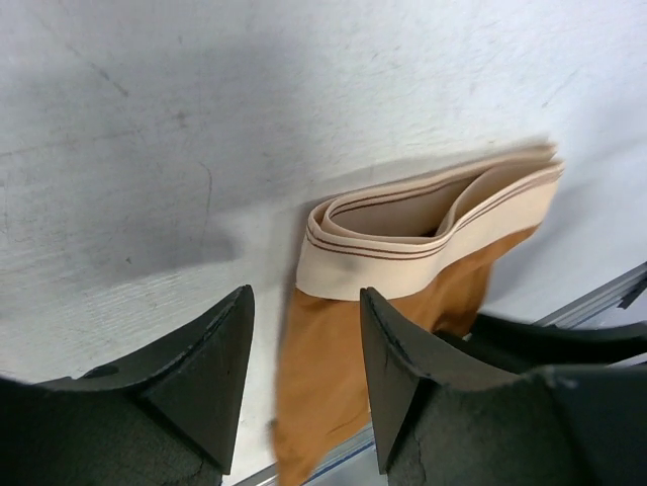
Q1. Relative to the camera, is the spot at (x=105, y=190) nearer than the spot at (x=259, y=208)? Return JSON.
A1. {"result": true}

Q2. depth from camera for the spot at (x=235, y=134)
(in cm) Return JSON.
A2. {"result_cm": 12.7}

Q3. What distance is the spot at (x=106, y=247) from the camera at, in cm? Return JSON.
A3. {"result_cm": 13.0}

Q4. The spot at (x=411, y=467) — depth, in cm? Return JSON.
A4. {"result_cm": 7.2}

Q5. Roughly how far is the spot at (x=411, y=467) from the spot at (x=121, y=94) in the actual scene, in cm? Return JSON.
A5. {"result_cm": 11.1}

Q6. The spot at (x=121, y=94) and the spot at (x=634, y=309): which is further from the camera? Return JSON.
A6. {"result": "spot at (x=634, y=309)"}

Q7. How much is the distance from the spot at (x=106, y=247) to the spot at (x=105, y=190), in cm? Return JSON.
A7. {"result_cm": 2.2}

